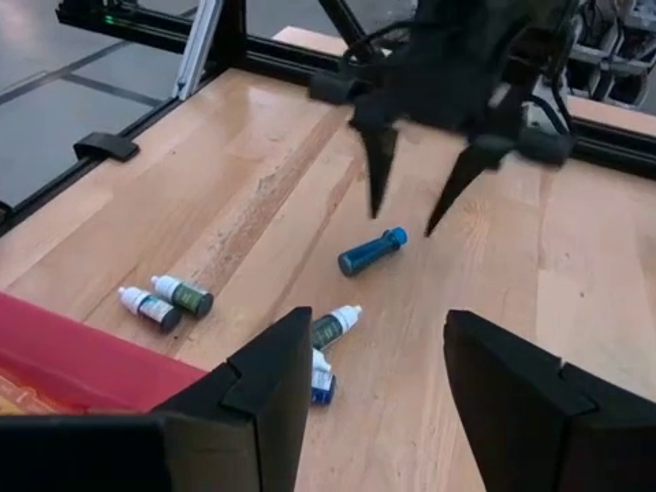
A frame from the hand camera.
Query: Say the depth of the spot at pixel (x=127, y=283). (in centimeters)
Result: 33.1cm.
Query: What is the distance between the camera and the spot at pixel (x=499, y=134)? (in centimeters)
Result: 28.6cm.
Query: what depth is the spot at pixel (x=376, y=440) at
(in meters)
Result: 0.265m.
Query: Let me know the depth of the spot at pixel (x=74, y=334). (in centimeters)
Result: 23.5cm.
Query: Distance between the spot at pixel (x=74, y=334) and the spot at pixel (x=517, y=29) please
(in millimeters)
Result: 312mm.
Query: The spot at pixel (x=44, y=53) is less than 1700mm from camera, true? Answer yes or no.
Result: No.
